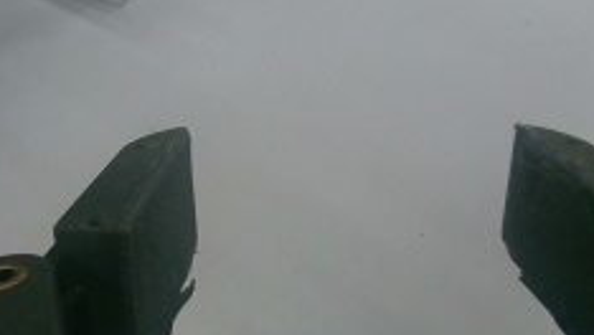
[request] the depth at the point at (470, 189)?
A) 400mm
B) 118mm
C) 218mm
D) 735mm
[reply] C) 218mm
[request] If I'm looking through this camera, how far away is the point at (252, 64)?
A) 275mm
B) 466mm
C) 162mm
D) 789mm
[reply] A) 275mm
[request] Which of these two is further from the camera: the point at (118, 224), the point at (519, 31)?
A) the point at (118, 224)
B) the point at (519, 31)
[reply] B) the point at (519, 31)
